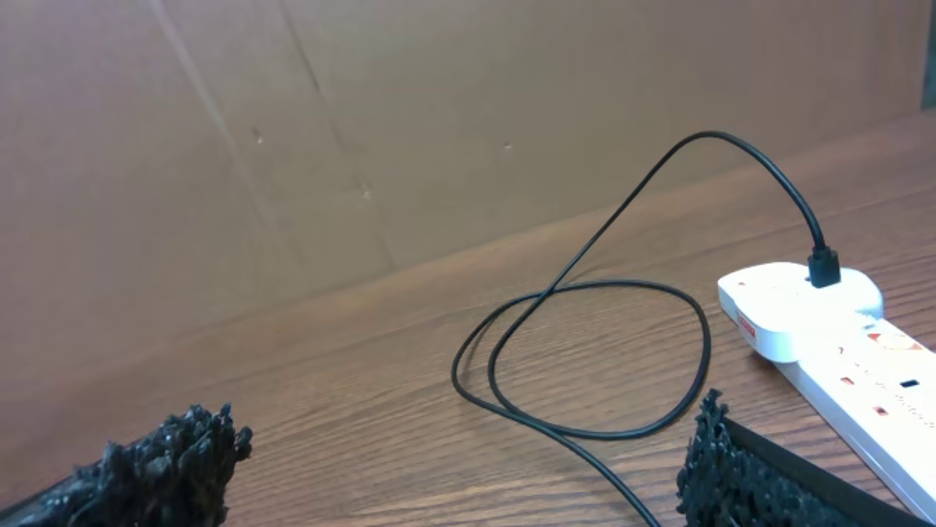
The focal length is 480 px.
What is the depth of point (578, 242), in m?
0.546
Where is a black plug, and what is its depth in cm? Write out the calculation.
Pixel: (824, 261)
Endpoints: (821, 249), (826, 284)
Size in pixels = sqrt((826 - 821)^2 + (284 - 249)^2) = 35 px
Real size ≈ 2.0 cm
Distance from the camera = focal length * real size / size in pixels = 480 * 2.0 / 35 = 27.4 cm
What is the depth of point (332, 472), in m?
0.360
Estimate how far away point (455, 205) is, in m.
0.621
